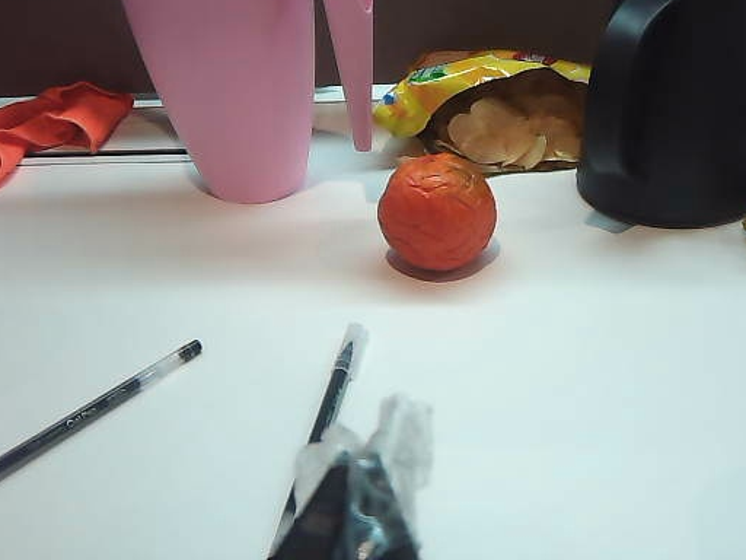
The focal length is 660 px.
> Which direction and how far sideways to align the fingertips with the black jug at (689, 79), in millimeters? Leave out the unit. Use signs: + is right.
+168
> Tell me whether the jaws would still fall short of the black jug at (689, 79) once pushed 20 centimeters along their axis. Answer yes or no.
Yes.
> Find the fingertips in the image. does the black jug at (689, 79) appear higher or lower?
Higher.
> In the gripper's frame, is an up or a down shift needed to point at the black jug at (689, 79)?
down
